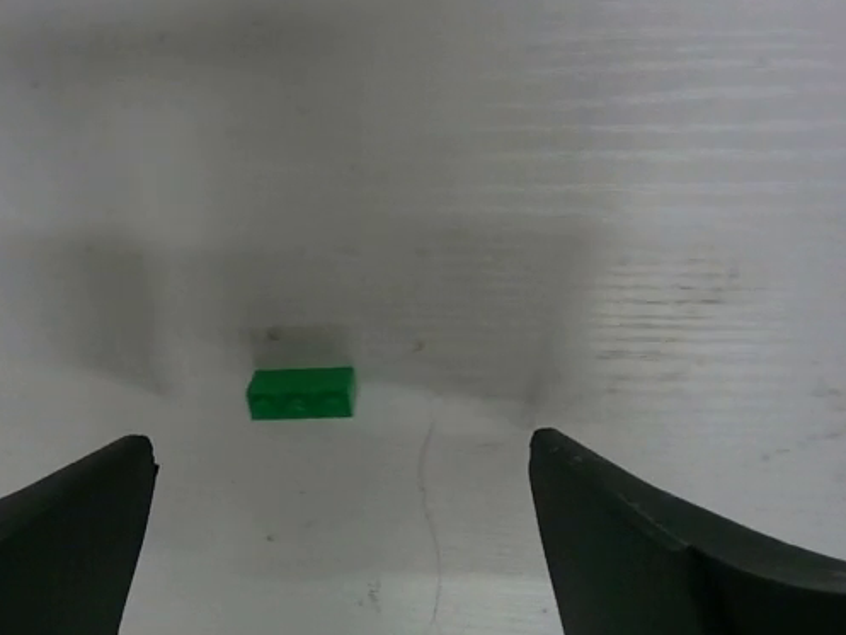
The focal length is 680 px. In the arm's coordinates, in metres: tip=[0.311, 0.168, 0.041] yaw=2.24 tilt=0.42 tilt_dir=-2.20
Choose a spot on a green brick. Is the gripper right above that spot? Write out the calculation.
Green brick: pixel (286, 392)
Going straight down, the gripper lands at: (349, 412)
Error right in the image ≈ -0.013 m
Error up in the image ≈ 0.010 m
Image right, in the arm's axes = (cos(yaw), sin(yaw)) = (cos(2.24), sin(2.24)) = (-0.620, 0.784)
Image up, in the arm's axes = (-sin(yaw), cos(yaw)) = (-0.784, -0.620)
Move = error right · image right + error up · image up = -0.013 · (-0.620, 0.784) + 0.010 · (-0.784, -0.620) = (0.000, -0.016) m
Target = tip + move = (0.311, 0.168) + (0.000, -0.016) = (0.311, 0.152) m
Distance to move = √(0.000² + (-0.016)²) = 0.016 m
Lined up (within 0.02 m)? 0.016 < 0.02, so yes
